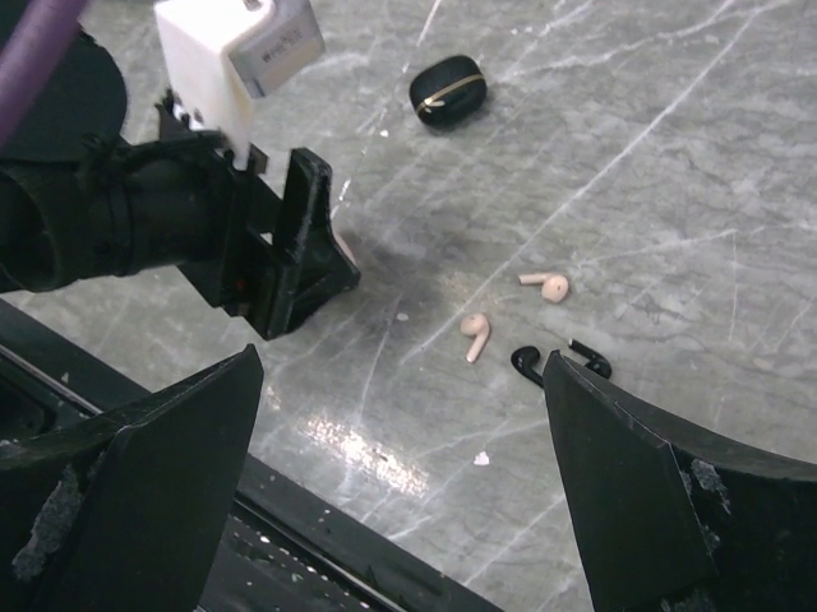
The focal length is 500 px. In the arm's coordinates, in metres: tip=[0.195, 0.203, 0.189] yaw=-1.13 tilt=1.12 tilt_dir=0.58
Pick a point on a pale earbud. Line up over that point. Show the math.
Pale earbud: pixel (475, 325)
Spot straight below the gripper: (493, 393)
Offset right in the picture ≈ -0.008 m
Offset up in the picture ≈ 0.042 m
Picture right, in the arm's axes = (cos(yaw), sin(yaw)) = (cos(-1.13), sin(-1.13)) = (0.427, -0.904)
Picture up, in the arm's axes = (-sin(yaw), cos(yaw)) = (0.904, 0.427)
Move = offset right × picture right + offset up × picture up = -0.008 × (0.427, -0.904) + 0.042 × (0.904, 0.427) = (0.035, 0.025) m
Target = tip + move = (0.195, 0.203) + (0.035, 0.025) = (0.230, 0.228) m
Length of the move = √(0.035² + 0.025²) = 0.043 m
Already lined up (within 0.02 m)? 0.043 ≥ 0.02, so no
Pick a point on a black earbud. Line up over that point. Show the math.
Black earbud: pixel (600, 360)
Spot straight below the gripper: (493, 393)
Offset right in the picture ≈ 0.066 m
Offset up in the picture ≈ 0.019 m
Picture right, in the arm's axes = (cos(yaw), sin(yaw)) = (cos(-1.13), sin(-1.13)) = (0.427, -0.904)
Picture up, in the arm's axes = (-sin(yaw), cos(yaw)) = (0.904, 0.427)
Move = offset right × picture right + offset up × picture up = 0.066 × (0.427, -0.904) + 0.019 × (0.904, 0.427) = (0.045, -0.052) m
Target = tip + move = (0.195, 0.203) + (0.045, -0.052) = (0.240, 0.151) m
Length of the move = √(0.045² + (-0.052)²) = 0.069 m
Already lined up (within 0.02 m)? 0.069 ≥ 0.02, so no
